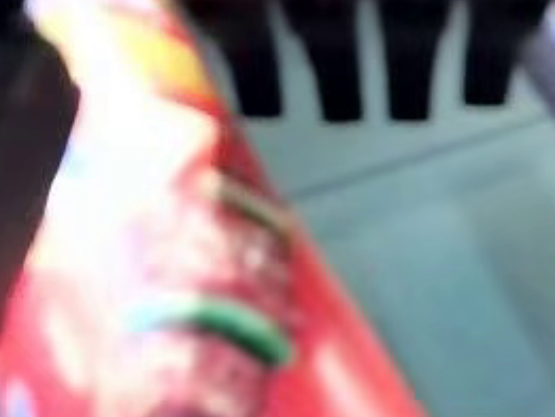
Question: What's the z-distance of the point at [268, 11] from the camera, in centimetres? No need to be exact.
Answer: 9 centimetres

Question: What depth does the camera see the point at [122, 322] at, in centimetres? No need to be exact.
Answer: 13 centimetres

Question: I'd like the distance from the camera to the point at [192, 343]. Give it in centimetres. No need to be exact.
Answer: 12 centimetres

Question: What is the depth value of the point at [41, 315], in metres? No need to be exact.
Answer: 0.13 metres

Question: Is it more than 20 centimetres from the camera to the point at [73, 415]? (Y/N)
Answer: N

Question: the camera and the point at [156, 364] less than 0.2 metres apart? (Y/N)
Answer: Y

